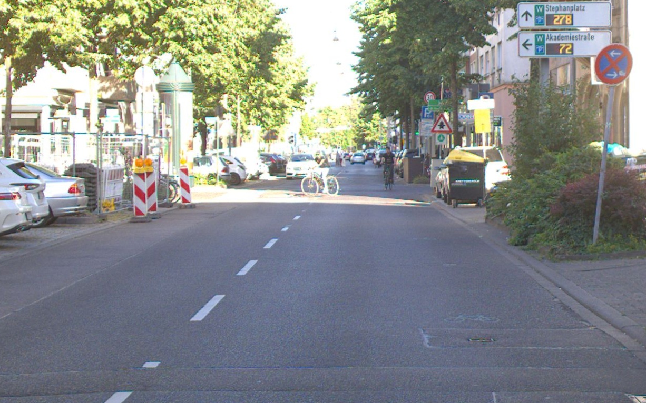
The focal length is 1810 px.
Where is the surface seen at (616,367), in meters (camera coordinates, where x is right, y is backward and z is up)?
(2.09, -12.83, -1.18)

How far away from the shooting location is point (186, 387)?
11.7 m

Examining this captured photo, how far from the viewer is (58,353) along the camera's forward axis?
14.0m

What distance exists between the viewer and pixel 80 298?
19283mm

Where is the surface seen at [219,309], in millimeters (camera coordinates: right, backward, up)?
(-982, -17289, -1023)

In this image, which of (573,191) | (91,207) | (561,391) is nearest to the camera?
(561,391)

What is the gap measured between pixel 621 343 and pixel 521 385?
274cm

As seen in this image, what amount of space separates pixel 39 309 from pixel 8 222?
11.6 metres

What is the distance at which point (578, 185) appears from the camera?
84.4 feet

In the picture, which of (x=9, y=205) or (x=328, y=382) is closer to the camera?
(x=328, y=382)

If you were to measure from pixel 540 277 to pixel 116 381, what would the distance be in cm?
1038

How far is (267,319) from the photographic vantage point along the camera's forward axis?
16209 mm

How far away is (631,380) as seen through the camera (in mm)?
12184

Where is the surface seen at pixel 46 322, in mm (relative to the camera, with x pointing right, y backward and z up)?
(-2519, -16589, -1097)

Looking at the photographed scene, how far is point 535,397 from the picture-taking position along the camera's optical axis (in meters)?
11.4

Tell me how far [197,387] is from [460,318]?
5.05 m

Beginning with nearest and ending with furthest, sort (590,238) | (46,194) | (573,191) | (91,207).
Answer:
(590,238), (573,191), (46,194), (91,207)

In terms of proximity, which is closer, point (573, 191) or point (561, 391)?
point (561, 391)

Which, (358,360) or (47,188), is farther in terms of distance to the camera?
(47,188)

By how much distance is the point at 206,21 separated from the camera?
5225 centimetres

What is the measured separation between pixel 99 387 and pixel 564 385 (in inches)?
120

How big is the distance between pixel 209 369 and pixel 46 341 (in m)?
2.71

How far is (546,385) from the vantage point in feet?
38.8
